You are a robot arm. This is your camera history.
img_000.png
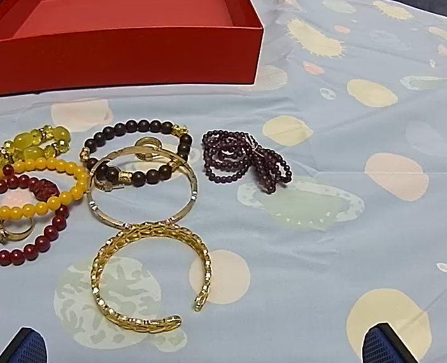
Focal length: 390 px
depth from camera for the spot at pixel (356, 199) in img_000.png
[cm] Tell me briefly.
Estimated at 22.7 cm.

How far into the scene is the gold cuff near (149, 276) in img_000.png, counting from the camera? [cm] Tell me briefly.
It's about 18.1 cm away.

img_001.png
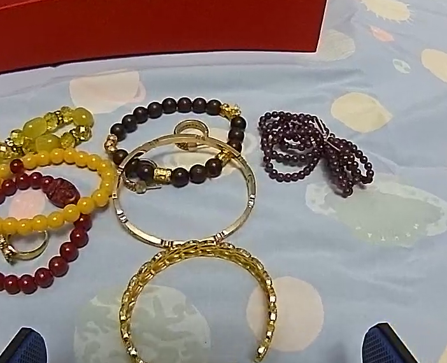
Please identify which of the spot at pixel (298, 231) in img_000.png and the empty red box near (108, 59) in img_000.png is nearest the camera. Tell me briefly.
the spot at pixel (298, 231) in img_000.png

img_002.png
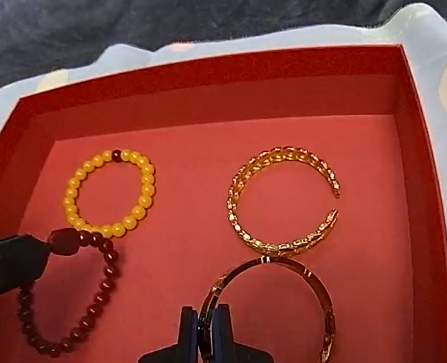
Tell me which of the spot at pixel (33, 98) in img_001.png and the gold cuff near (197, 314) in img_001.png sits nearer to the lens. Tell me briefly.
The gold cuff near (197, 314) in img_001.png is closer.

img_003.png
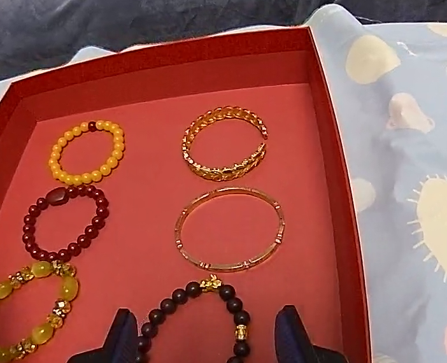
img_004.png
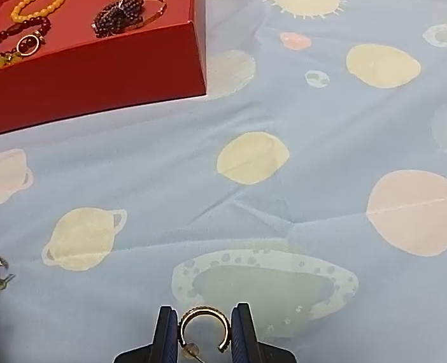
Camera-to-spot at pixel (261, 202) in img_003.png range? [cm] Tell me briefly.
It's roughly 22.6 cm from the lens.

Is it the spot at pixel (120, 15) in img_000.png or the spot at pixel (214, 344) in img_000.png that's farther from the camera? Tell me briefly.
The spot at pixel (120, 15) in img_000.png, I'd say.

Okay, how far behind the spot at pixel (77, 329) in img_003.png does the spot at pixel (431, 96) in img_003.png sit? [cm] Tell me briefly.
Close to 6.5 cm.

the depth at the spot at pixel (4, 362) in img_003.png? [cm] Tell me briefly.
Looks like 18.2 cm.

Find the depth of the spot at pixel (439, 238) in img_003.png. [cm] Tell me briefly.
Approximately 18.2 cm.

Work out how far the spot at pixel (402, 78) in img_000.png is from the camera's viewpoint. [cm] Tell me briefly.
Somewhere near 34.8 cm.

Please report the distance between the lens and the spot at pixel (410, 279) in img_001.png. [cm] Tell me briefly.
It's about 14.7 cm away.

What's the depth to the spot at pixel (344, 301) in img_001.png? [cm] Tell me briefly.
Roughly 14.2 cm from the viewpoint.

